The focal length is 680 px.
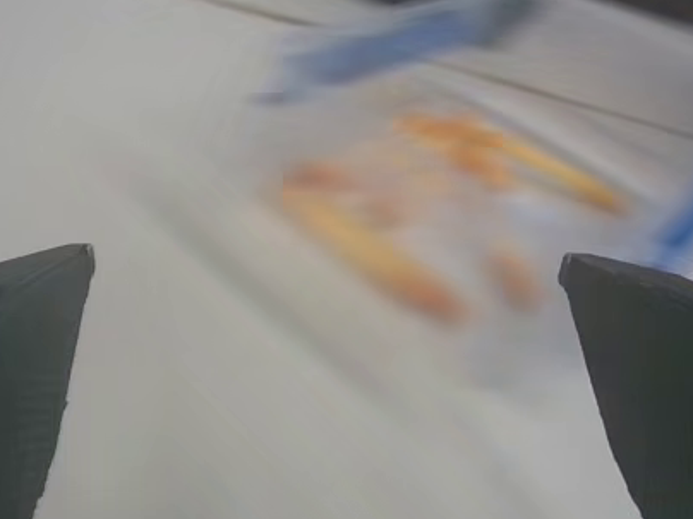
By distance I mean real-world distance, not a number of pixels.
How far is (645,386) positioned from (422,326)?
0.428 feet

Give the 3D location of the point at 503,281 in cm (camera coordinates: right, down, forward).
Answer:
(5.3, 0.7, 23.8)

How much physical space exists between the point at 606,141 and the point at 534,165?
5.8 centimetres

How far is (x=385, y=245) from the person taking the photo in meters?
0.239

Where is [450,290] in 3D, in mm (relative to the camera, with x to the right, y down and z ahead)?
(34, 10, 230)

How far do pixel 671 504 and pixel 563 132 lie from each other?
0.278 meters

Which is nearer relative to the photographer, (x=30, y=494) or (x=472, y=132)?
(x=30, y=494)

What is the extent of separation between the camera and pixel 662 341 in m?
0.081

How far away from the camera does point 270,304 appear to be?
8.05 inches

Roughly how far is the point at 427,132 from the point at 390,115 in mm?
18

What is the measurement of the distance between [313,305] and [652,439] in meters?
0.135

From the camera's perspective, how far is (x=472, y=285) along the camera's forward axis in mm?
234

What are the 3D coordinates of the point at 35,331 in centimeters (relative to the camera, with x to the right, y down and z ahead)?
(-3.6, 0.8, 7.5)

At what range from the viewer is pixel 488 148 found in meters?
0.305

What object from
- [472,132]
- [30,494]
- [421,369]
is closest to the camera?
[30,494]

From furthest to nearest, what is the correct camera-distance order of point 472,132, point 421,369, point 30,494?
point 472,132 > point 421,369 > point 30,494

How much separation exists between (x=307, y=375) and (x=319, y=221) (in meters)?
0.069

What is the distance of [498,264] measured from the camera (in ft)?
0.803

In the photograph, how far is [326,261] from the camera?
226 mm

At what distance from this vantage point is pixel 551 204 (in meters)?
0.283

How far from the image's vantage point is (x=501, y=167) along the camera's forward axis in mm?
296

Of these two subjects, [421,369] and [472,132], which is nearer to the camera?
[421,369]
